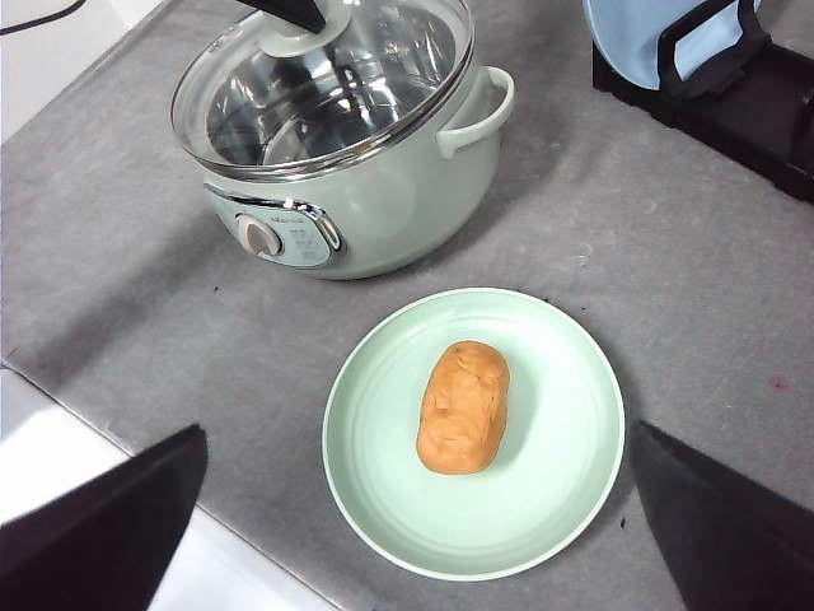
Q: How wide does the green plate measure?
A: 19.6 cm.
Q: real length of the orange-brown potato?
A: 8.6 cm.
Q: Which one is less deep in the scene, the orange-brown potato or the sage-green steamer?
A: The orange-brown potato.
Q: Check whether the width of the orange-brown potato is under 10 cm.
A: Yes.
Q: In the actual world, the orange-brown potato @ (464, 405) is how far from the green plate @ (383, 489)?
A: 8.7 cm.
